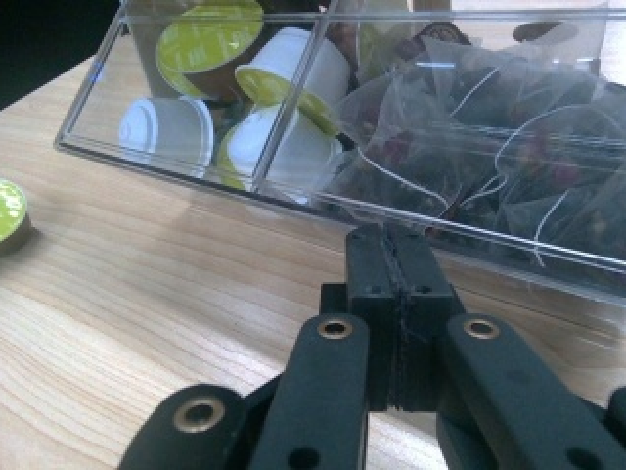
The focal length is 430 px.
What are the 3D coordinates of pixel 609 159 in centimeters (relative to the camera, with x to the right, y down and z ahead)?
(9.5, -2.4, 12.8)

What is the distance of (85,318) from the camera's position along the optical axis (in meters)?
0.24

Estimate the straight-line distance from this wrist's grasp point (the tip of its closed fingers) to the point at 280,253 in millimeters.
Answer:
132

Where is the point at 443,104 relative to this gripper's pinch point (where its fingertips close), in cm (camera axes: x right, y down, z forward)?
(3.4, -5.8, 5.3)

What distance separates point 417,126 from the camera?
161 millimetres

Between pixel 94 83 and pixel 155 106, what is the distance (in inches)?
1.39

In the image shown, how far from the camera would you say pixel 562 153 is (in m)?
0.14

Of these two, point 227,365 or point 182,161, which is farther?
point 182,161

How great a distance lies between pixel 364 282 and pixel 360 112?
112 millimetres

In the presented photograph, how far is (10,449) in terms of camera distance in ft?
0.65

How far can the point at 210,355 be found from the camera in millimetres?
204

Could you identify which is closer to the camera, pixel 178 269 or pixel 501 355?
pixel 501 355

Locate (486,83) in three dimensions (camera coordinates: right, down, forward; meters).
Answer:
(0.069, -0.060, 0.164)

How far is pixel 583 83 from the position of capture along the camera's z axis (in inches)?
5.75

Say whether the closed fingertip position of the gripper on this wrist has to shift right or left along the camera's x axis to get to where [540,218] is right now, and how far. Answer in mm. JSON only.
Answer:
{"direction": "right", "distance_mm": 55}

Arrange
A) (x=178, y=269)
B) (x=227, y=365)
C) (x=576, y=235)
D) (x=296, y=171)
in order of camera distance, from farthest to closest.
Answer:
(x=178, y=269) > (x=227, y=365) > (x=296, y=171) > (x=576, y=235)

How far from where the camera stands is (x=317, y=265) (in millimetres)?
225

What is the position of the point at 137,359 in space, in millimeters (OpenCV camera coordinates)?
(-85, 61, 214)

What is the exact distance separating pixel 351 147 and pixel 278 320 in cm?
8.9

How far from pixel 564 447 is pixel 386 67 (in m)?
0.17

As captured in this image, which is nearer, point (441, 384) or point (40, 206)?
point (441, 384)

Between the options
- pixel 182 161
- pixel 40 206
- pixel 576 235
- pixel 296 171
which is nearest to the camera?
pixel 576 235

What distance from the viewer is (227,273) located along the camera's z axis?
238 mm

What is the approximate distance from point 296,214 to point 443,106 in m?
0.07

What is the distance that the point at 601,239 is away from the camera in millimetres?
120

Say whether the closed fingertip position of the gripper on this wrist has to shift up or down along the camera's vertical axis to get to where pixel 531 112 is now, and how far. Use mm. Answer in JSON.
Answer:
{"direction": "up", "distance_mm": 51}

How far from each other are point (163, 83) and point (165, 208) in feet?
0.28
